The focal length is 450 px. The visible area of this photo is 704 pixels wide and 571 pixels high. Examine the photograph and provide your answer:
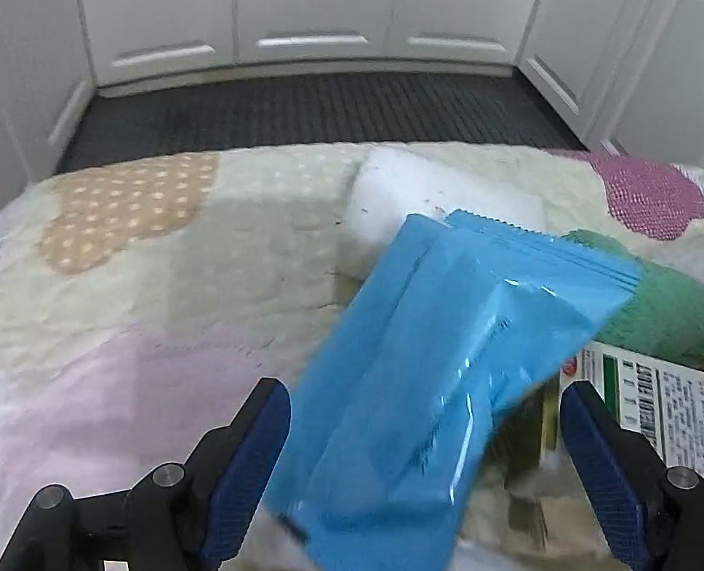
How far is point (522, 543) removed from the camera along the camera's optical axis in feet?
0.430

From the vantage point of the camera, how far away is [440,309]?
0.116 metres

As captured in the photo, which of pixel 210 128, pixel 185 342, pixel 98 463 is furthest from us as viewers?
pixel 210 128

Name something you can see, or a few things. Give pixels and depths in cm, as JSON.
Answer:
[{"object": "blue plastic packet", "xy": [430, 384], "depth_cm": 10.7}]

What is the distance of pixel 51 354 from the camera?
0.545ft

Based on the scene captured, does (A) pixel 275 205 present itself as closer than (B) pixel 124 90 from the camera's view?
Yes

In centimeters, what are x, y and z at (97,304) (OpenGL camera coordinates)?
(-11.8, -0.9, -18.2)

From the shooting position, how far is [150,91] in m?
1.189

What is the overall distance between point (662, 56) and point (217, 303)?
1053mm

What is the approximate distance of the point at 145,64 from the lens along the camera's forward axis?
1113 millimetres

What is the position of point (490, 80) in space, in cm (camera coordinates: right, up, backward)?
(44.5, 69.3, -134.0)

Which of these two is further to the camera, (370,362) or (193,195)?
(193,195)

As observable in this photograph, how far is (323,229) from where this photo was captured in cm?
21.1

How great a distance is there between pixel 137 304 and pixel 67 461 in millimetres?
76

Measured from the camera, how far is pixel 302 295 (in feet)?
0.624

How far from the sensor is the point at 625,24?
31.69 inches

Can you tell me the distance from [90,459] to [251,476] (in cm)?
10.1

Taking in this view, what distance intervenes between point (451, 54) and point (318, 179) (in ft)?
4.247
